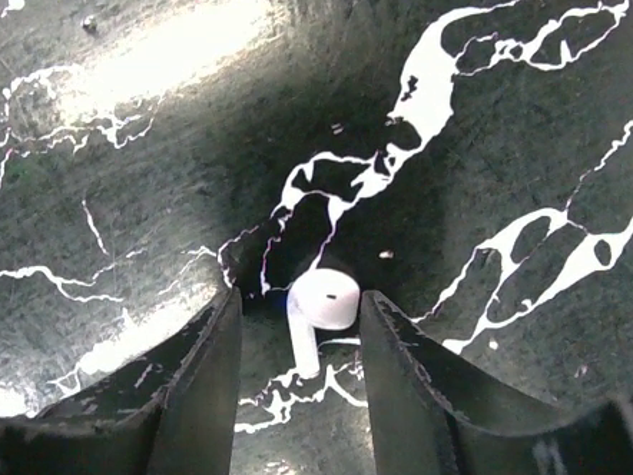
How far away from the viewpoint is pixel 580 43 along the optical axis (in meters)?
0.137

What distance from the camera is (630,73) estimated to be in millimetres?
139

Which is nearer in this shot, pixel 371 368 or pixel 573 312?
pixel 371 368

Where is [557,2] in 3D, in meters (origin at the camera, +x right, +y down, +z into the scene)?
(0.058, -0.057, 0.135)

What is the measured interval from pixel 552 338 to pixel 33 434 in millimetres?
143

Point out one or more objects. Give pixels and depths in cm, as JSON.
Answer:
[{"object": "earbud", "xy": [322, 302], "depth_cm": 14.5}]

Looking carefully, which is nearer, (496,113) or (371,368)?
(371,368)

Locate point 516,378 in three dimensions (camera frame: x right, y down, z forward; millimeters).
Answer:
(55, 39, 158)

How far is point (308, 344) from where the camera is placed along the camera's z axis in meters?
0.151

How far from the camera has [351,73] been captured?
0.139 metres

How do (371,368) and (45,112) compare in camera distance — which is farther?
(45,112)

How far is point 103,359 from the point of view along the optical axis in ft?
0.518

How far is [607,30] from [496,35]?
27mm

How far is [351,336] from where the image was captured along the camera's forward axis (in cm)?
15.5

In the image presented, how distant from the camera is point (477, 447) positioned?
0.047m

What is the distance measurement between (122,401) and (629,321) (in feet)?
0.444

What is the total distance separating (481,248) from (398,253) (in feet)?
0.072

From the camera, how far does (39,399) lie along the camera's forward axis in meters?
0.161
